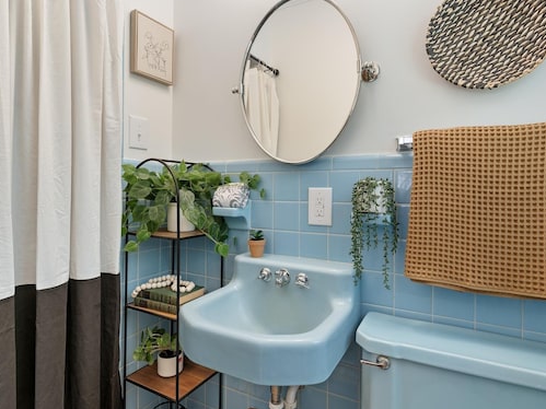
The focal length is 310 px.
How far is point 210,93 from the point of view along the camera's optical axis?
132 centimetres

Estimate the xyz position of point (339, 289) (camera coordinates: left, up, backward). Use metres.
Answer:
(-0.21, -0.26, -0.95)

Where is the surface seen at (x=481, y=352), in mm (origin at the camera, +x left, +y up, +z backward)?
(-493, -348, -713)

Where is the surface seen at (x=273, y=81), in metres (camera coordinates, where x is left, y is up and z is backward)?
(0.00, 0.46, -1.15)

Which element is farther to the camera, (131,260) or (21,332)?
(131,260)

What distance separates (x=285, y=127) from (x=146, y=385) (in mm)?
1045

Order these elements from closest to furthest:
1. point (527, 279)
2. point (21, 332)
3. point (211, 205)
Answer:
point (527, 279) < point (21, 332) < point (211, 205)

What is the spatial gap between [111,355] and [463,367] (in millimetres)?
1032

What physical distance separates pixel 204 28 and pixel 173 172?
661mm

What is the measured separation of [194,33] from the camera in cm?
136

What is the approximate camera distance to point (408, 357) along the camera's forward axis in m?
0.74

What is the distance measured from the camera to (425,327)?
2.84 feet

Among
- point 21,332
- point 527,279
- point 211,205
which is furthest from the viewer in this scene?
point 211,205

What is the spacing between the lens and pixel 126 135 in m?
1.23

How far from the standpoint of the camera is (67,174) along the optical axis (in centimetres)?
92

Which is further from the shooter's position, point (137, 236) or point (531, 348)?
point (137, 236)

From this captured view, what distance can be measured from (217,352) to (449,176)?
73cm

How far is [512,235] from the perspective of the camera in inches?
29.0

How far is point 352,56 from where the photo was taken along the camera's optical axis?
992 millimetres

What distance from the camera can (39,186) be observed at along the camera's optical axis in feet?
2.83

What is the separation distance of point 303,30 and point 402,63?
37 cm

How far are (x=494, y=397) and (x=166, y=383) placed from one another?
1019mm
